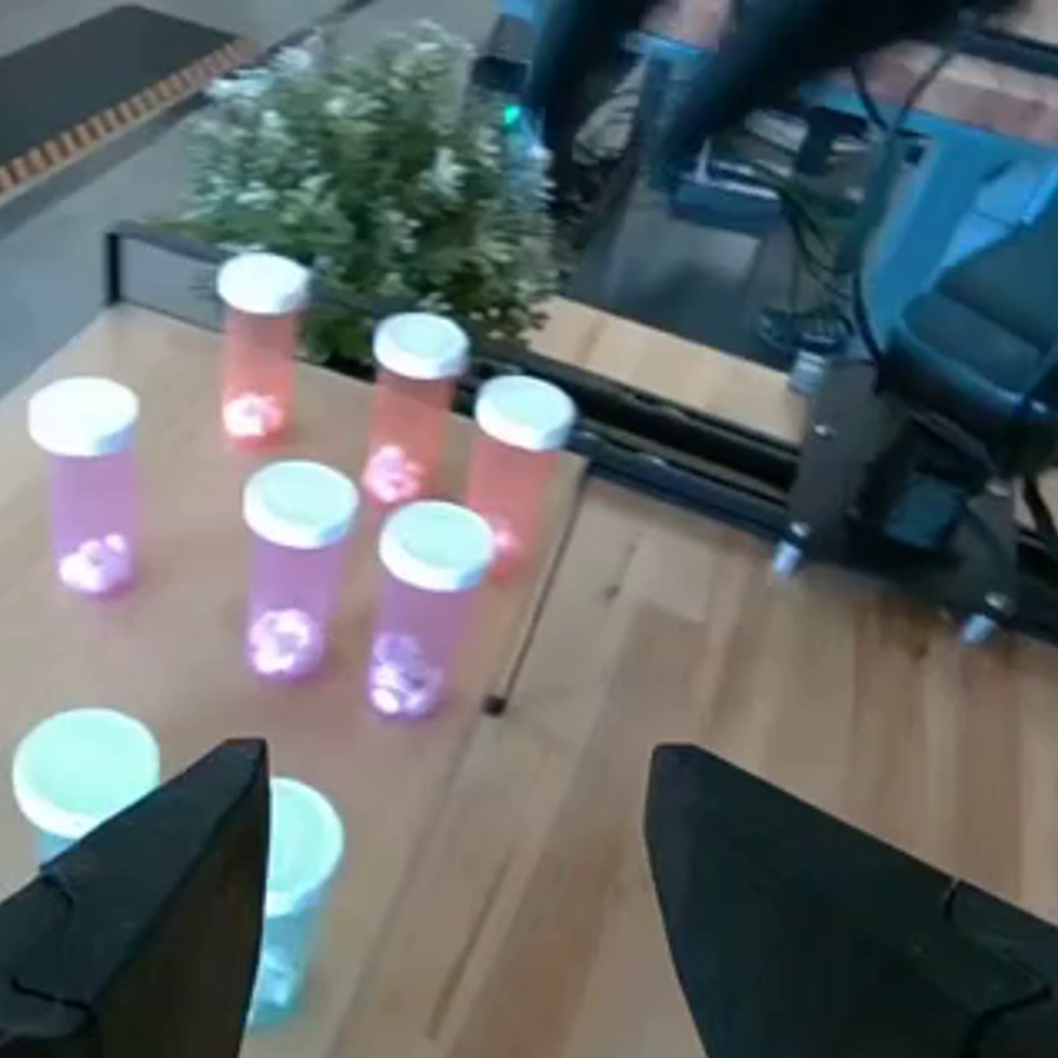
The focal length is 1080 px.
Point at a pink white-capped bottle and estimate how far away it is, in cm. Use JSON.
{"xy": [434, 537], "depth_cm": 27.0}
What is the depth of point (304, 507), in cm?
27.3
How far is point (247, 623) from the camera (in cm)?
30.6
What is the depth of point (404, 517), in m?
0.272
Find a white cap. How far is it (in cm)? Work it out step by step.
Pixel: (81, 410)
Edge pixels: (28, 415), (134, 415)
Apparent size = 134 - 28 = 106 px
Actual size ~ 2.8 cm
Depth = focal length * actual size / apparent size = 1080 * 2.8 / 106 = 28.5 cm
